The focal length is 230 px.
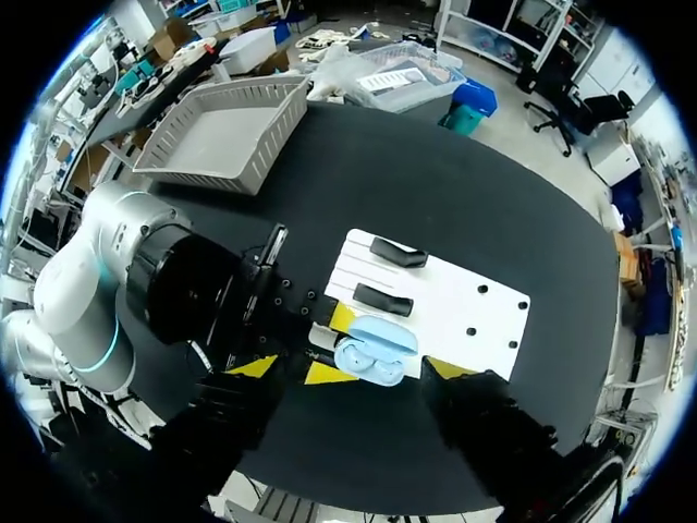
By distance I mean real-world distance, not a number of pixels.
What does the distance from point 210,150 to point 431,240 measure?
1.496 feet

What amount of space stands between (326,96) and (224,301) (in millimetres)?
793

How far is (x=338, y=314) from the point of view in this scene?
0.152m

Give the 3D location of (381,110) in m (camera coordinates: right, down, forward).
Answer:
(0.055, -0.314, 0.359)

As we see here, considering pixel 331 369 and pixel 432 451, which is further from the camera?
pixel 432 451

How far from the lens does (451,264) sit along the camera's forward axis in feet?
0.959

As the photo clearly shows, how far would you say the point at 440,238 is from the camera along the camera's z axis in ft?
1.010

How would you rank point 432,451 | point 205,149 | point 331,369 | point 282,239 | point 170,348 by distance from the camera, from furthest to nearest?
point 205,149
point 170,348
point 432,451
point 282,239
point 331,369

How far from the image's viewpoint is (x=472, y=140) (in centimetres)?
34.3

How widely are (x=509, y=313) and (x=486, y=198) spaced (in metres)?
0.186

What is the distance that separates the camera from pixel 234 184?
0.290 metres

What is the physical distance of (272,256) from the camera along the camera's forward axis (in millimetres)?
169

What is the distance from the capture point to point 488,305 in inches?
11.02

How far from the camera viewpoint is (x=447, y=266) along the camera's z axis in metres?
0.292

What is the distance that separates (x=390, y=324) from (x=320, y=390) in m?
0.196

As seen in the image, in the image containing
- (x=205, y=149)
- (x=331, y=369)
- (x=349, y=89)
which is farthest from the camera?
(x=349, y=89)

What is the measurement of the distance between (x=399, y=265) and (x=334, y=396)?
0.191 m

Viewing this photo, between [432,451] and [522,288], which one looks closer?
[432,451]

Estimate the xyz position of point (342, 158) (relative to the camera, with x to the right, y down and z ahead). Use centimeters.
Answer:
(-1.7, -18.6, 33.8)

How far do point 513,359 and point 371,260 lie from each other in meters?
0.260

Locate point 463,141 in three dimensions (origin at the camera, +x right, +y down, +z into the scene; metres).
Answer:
(0.206, -0.249, 0.342)

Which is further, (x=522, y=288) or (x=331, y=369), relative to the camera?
(x=522, y=288)

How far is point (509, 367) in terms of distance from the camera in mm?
261
